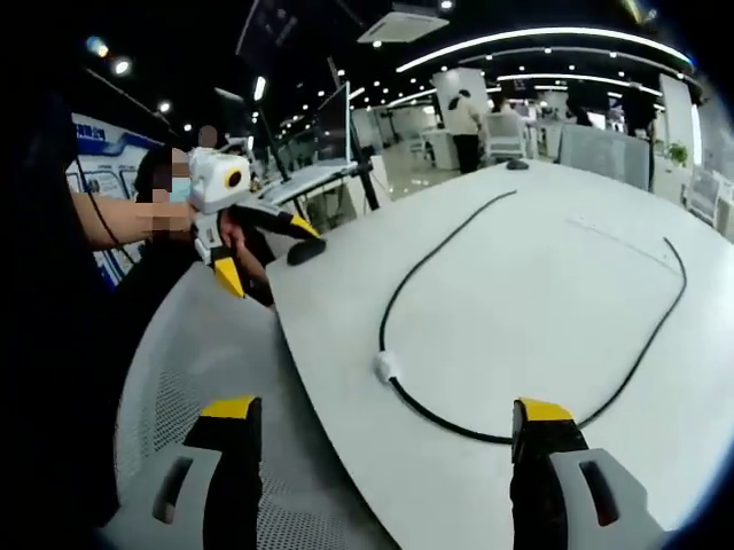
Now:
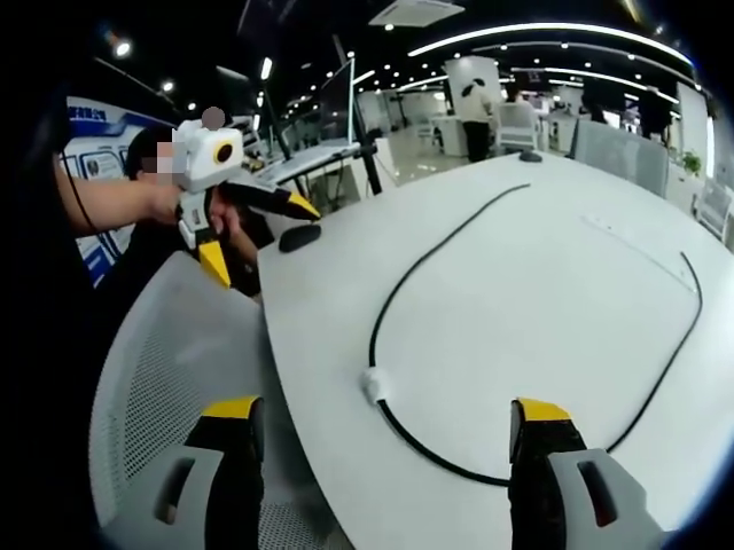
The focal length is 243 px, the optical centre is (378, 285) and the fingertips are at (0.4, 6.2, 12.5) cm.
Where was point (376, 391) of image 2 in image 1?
[387, 371]
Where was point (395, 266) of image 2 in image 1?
[394, 273]
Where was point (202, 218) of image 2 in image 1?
[216, 237]
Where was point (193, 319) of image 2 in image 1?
[212, 325]
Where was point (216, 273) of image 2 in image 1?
[230, 285]
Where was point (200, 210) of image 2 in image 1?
[213, 229]
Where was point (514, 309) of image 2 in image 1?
[506, 306]
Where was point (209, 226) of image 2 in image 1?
[222, 244]
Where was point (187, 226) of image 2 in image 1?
[202, 243]
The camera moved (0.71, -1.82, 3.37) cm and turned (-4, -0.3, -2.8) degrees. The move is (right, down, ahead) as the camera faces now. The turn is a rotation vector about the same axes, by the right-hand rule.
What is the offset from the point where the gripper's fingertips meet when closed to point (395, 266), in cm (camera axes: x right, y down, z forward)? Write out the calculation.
Same point in image 1: (394, 273)
Lens distortion: small
Without the rotation = (394, 273) rotated by (4, 0.3, 2.8) degrees = (396, 257)
Shift in y = 257 - 266 = -9 px, too small to triangulate
Estimated depth: about 35.9 cm
Right of the camera = (x - centre x) * depth / focal length = (395 - 378) * 35.9 / 243 = 2.5 cm
Down from the camera = (y - centre y) * depth / focal length = (266 - 285) * 35.9 / 243 = -2.8 cm
Offset = (right, down, depth) - fingertips = (2.5, -2.8, 35.9) - (0.4, 6.2, 12.5) = (2.1, -9.0, 23.4) cm
Would closing now pinch that exact spot? no
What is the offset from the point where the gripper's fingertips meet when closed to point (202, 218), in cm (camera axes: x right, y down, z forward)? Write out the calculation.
Same point in image 1: (216, 237)
Lens distortion: too large to triangulate
Estimated depth: about 19.4 cm
Right of the camera: about -18.0 cm
Down from the camera: about -6.9 cm
Offset = (right, down, depth) - fingertips = (-18.0, -6.9, 19.4) - (0.4, 6.2, 12.5) = (-18.4, -13.1, 6.9) cm
Would closing now pinch that exact spot? no
